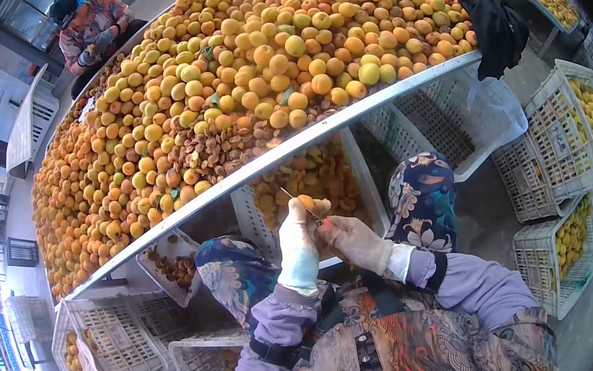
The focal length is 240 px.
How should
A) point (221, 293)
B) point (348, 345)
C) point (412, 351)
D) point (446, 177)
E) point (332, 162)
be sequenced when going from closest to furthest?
point (412, 351), point (348, 345), point (446, 177), point (221, 293), point (332, 162)

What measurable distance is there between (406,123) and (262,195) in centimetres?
48.8

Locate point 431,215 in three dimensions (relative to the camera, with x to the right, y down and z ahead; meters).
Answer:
(0.230, 0.046, 0.353)

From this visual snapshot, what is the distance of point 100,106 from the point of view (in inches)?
19.37

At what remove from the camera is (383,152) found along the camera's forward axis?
2.761 ft

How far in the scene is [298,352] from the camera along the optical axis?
0.29m

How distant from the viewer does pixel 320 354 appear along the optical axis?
0.23m

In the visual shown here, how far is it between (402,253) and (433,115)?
766mm

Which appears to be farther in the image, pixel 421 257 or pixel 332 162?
pixel 332 162

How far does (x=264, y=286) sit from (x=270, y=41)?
53.1cm

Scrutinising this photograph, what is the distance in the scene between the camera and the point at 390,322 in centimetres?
27.1

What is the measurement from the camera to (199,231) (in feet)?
3.20

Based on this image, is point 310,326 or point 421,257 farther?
point 310,326

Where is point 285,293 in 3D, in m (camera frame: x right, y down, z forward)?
(-0.015, 0.154, 0.313)

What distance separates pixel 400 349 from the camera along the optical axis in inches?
8.61

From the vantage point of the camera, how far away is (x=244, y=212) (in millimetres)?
641

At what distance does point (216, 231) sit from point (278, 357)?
2.455 ft

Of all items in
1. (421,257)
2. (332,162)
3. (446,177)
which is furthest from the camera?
(332,162)

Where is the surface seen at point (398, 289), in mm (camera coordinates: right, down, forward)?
(183, 179, 359)

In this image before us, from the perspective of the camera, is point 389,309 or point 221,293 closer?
point 389,309

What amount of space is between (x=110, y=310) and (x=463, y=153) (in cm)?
146.9

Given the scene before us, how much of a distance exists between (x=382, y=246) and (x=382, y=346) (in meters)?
0.14

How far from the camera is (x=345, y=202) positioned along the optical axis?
71.5 cm
